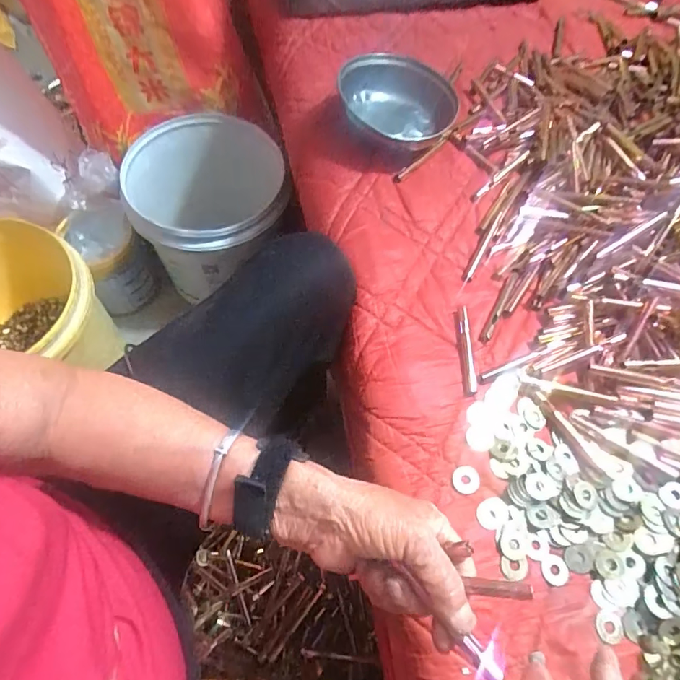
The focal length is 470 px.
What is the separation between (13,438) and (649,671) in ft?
1.516

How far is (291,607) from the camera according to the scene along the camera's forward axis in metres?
0.590

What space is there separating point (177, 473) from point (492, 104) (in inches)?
23.10

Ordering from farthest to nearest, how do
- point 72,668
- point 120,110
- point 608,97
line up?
point 120,110
point 608,97
point 72,668

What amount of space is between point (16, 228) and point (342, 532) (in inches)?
28.89

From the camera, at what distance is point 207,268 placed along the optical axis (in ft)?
2.728

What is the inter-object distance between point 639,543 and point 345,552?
0.250 m

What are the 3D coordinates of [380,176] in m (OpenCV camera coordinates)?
(0.047, -0.188, 0.544)

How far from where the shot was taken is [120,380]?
1.099 feet

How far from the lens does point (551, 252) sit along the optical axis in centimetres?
49.4

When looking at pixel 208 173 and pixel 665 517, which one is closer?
pixel 665 517

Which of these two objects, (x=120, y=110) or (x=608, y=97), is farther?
(x=120, y=110)

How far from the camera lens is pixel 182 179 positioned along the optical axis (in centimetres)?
90.0

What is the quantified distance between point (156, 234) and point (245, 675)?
0.627m

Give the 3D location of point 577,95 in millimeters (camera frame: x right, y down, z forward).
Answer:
(311, -319, 616)

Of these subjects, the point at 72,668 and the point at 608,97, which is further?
the point at 608,97

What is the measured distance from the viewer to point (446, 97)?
0.584 m

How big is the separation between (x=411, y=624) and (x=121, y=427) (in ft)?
0.846

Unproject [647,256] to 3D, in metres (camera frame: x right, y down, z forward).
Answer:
(0.314, -0.085, 0.482)

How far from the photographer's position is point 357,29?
67.5 centimetres

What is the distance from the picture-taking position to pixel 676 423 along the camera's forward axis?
41.9 centimetres

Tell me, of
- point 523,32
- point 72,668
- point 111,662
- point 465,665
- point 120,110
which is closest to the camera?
point 72,668

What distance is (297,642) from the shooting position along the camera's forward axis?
0.583 m
